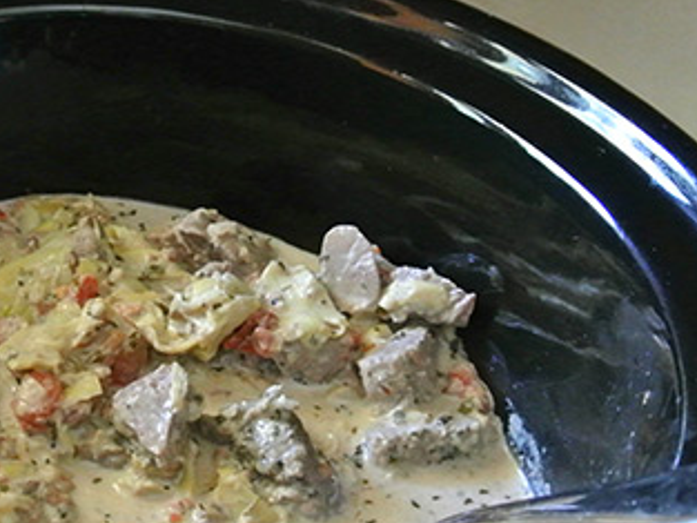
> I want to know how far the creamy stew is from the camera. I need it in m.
0.654
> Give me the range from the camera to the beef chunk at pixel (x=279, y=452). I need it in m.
0.654
